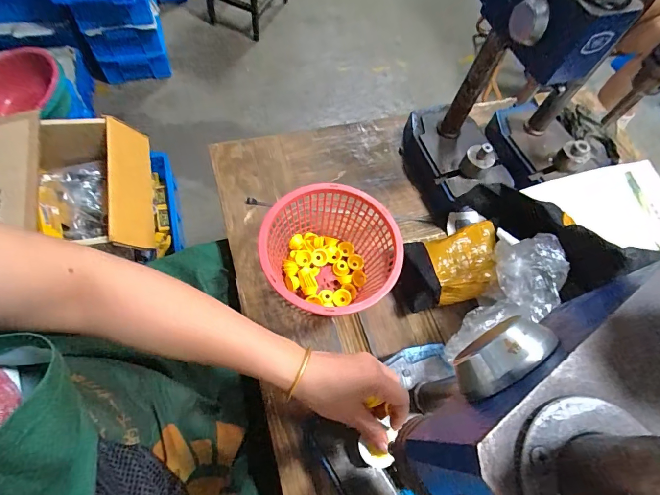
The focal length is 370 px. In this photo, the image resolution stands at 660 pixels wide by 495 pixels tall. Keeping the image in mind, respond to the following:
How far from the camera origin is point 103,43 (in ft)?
3.819

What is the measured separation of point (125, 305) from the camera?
30.3 cm

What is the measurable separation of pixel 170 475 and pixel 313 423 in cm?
16.2

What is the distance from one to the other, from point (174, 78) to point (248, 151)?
37.38 inches

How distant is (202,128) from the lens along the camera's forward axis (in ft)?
4.418

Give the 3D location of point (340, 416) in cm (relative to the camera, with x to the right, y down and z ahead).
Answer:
(1.0, 16.7, 36.1)

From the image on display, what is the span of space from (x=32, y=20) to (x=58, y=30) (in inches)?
2.41

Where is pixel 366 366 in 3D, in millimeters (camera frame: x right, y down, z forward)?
(37, 118, 362)

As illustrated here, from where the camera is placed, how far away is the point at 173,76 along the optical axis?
1.346 metres

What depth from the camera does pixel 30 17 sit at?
1056 mm

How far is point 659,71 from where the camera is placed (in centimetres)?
44.4

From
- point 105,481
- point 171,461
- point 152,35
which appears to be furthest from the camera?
point 152,35

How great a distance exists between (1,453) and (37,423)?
1.8 centimetres

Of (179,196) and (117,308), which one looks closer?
(117,308)

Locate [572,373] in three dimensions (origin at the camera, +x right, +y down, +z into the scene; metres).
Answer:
(0.088, 0.046, 0.132)

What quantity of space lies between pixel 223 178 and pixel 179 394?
326 mm

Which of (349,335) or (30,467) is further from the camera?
(349,335)

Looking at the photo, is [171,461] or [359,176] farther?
[359,176]

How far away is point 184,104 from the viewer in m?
1.306

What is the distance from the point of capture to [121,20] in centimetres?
110.0

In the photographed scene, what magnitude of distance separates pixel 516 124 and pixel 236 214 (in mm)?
520

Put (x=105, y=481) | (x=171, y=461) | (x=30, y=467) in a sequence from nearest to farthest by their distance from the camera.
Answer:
(x=30, y=467)
(x=105, y=481)
(x=171, y=461)

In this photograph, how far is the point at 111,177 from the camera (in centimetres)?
84.6
